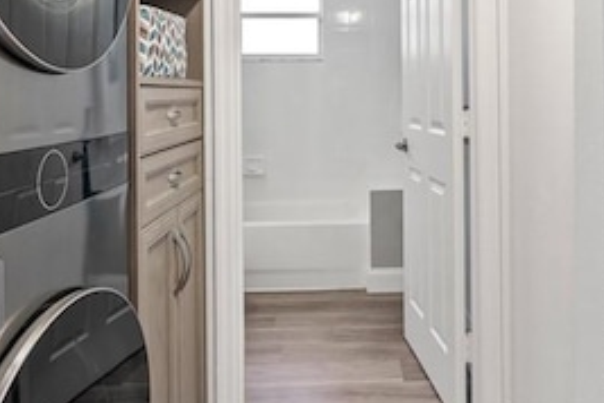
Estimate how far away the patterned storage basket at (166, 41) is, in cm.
182.7
